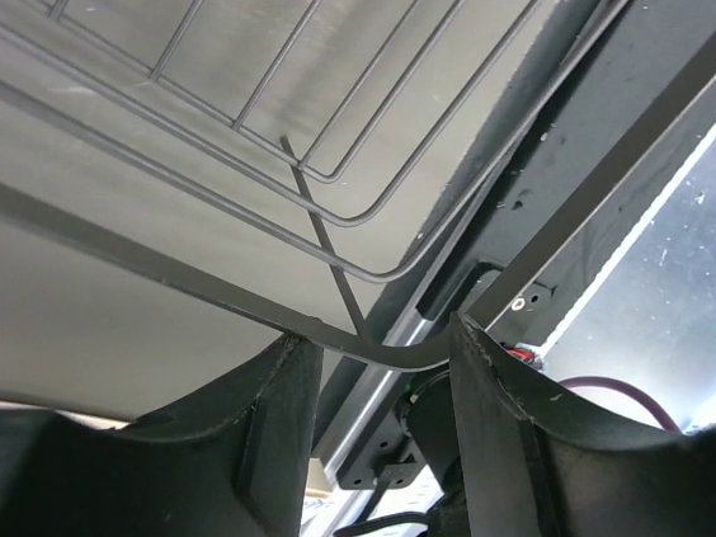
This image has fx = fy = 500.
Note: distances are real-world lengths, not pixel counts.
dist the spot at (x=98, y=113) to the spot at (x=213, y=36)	5.1 cm
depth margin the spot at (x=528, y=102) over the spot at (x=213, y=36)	7.1 cm
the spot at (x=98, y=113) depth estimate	18.4 cm
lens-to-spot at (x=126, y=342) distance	24.1 cm
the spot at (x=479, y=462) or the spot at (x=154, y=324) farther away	The spot at (x=154, y=324)
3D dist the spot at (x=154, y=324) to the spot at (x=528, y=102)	21.9 cm
